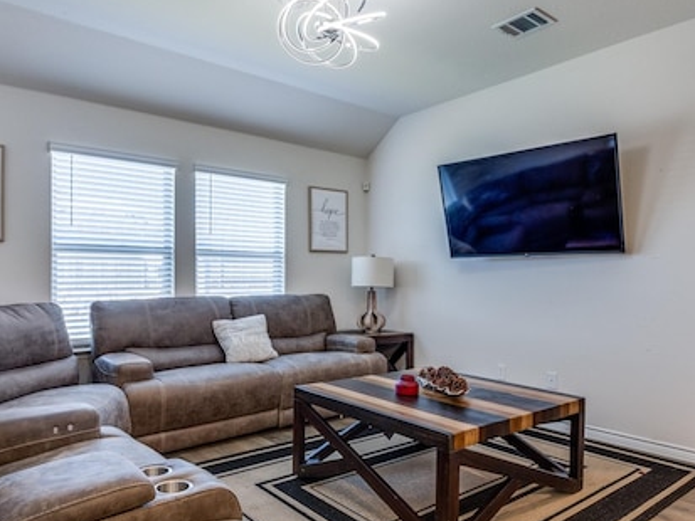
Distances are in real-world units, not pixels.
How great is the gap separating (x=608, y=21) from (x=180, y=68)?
284cm

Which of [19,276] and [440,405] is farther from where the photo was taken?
[19,276]

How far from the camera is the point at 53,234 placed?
375 cm

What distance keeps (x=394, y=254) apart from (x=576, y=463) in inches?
112

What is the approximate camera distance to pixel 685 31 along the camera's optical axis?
3.27 m

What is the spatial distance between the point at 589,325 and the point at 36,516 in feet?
11.3

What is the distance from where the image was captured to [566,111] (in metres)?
3.83

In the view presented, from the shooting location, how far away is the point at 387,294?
5.27 metres

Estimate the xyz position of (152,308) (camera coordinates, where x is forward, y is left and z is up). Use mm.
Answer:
(3915, 1458, -363)

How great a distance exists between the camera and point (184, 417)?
325cm

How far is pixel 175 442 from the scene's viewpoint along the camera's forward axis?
3231 millimetres

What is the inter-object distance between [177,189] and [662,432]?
3924mm

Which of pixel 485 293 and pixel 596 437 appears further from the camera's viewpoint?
pixel 485 293

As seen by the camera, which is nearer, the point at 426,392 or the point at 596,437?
the point at 426,392

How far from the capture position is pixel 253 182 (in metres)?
4.80

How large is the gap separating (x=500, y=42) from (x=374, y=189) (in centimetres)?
220

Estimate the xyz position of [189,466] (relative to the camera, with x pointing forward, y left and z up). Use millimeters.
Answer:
(1754, 537, -701)

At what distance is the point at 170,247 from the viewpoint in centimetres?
430

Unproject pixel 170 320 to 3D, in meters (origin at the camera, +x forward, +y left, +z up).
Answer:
(3.95, 1.33, -0.46)

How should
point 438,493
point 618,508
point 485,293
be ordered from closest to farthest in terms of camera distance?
1. point 438,493
2. point 618,508
3. point 485,293

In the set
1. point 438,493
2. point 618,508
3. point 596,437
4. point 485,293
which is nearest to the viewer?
point 438,493

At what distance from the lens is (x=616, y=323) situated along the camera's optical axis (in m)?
3.51

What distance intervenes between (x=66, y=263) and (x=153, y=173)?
961mm
